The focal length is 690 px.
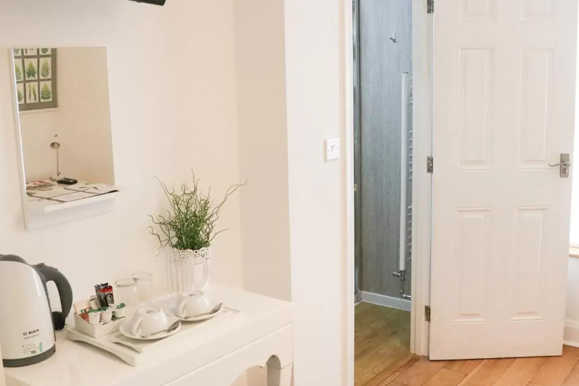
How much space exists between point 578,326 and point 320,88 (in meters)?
2.11

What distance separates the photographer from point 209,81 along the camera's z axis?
2.52m

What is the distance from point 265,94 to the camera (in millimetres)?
2538

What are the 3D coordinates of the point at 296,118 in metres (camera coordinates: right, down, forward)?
(0.03, -0.28, 2.55)

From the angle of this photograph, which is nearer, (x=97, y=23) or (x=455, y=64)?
(x=97, y=23)

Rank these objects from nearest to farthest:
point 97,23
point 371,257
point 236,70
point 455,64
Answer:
1. point 97,23
2. point 236,70
3. point 455,64
4. point 371,257

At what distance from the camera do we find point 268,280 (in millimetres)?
2661

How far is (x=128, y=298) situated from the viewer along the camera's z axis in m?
2.13

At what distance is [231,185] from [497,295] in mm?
1664

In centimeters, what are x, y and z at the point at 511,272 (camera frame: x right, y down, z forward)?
(115, 41, 351)

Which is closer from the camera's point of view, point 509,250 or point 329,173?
point 329,173

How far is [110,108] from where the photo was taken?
7.21ft

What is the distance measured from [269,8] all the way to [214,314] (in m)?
1.10

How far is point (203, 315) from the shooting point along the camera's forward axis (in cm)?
209

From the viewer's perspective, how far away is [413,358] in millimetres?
3625

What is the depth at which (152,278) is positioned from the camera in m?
2.31

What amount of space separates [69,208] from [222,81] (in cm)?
77

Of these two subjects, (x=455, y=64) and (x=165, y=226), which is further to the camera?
(x=455, y=64)

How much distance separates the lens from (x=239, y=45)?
8.46ft

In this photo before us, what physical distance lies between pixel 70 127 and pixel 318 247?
108cm

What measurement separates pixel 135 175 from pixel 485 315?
2.09 meters

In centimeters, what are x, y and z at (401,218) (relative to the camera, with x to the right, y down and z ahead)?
(69, 16, 423)

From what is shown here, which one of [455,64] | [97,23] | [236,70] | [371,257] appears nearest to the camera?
[97,23]
